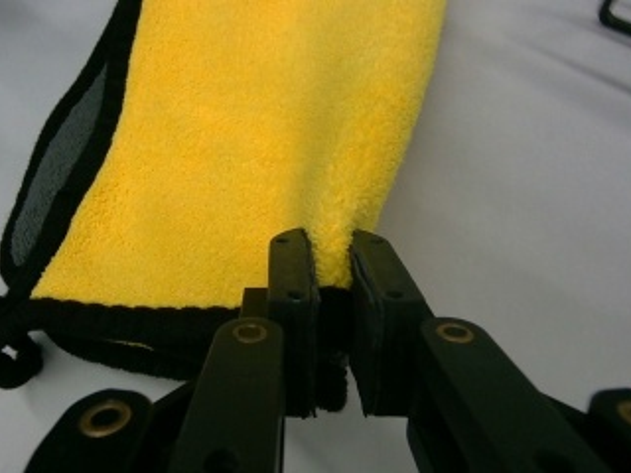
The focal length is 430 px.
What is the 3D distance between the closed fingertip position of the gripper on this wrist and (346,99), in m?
0.05

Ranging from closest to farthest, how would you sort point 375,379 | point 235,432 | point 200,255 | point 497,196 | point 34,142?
point 235,432 < point 375,379 < point 200,255 < point 497,196 < point 34,142

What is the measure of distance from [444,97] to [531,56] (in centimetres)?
4.0

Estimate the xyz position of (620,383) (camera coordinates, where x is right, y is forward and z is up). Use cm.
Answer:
(9.0, 13.3, -4.4)

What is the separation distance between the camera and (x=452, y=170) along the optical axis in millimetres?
166

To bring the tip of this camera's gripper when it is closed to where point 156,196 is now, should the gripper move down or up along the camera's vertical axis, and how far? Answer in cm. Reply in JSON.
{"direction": "up", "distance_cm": 2.1}

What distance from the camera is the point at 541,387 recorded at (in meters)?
0.14

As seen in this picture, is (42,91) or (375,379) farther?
(42,91)

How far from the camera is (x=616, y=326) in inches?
5.48

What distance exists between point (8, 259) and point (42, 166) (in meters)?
0.04

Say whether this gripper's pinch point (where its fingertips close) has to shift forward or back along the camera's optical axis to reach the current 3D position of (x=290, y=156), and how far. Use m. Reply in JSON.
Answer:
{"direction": "forward", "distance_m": 0.028}

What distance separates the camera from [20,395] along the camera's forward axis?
14.9 centimetres

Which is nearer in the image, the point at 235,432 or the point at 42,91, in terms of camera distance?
the point at 235,432

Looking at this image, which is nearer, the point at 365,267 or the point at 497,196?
the point at 365,267

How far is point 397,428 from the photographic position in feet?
0.44

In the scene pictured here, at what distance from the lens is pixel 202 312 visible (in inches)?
4.35

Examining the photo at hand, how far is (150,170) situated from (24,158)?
0.09 meters

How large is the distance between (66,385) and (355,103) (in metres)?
0.14

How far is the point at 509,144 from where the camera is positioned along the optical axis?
16.8 cm

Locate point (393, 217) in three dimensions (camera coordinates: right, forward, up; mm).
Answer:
(28, 161, 7)

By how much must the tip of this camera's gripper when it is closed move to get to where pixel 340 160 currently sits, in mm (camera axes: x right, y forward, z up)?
(5, 0, 26)

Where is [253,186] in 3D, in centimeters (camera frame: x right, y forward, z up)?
(-2.1, 14.1, 1.7)

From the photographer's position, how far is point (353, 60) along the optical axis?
0.449 ft

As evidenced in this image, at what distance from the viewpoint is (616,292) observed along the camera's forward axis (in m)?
0.14

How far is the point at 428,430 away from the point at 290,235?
0.173 ft

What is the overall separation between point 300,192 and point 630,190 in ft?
0.38

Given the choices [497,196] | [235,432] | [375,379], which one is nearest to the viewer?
[235,432]
